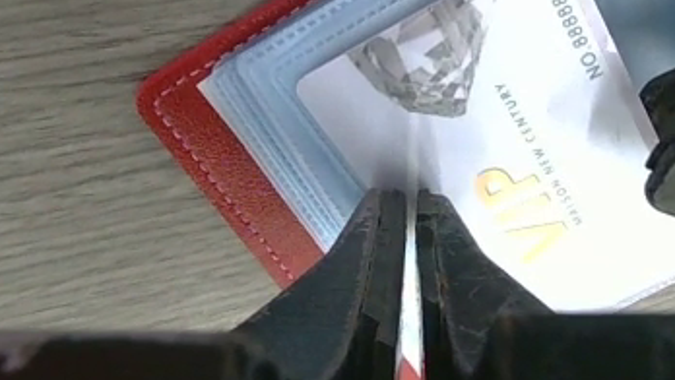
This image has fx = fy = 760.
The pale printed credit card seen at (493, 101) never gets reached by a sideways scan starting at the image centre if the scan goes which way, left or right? left
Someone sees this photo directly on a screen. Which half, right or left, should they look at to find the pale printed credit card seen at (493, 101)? right
